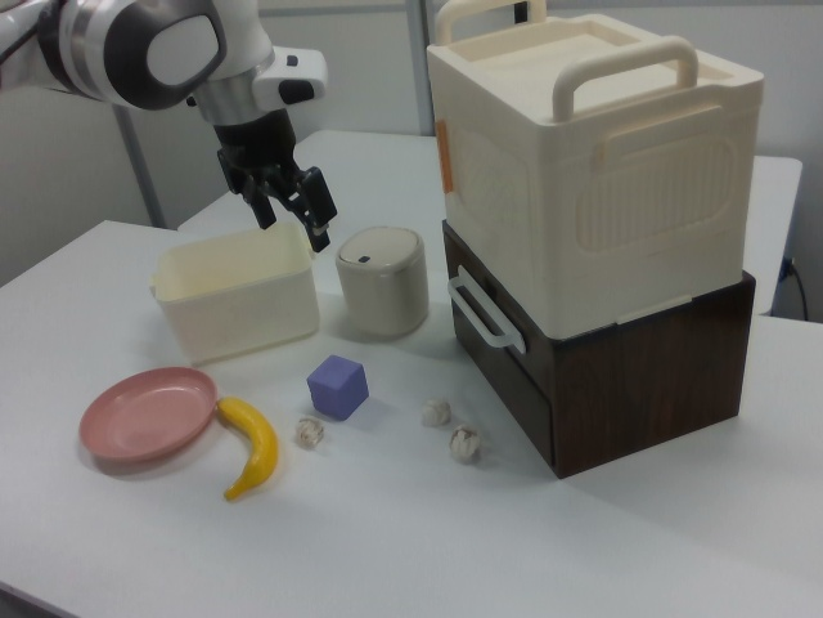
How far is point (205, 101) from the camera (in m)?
0.73
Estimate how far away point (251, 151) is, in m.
0.77
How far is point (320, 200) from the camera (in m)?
0.80
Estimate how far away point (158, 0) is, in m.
0.63
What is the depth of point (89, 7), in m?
0.63
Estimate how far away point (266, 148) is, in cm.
77.5
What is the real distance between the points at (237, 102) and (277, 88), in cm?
3.9
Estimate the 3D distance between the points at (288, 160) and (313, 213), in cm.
5.9
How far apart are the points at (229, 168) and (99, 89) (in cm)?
22.5
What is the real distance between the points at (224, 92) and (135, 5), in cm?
12.0
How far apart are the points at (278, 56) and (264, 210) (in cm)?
20.3
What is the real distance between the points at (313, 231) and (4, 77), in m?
0.32
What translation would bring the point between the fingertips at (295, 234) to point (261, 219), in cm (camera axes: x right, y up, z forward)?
-4.0, 1.9, 1.2
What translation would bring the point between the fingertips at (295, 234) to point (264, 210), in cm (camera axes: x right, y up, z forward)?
-3.7, 2.9, 1.1
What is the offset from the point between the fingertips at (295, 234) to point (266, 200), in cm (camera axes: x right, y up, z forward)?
-3.4, 4.1, 0.8
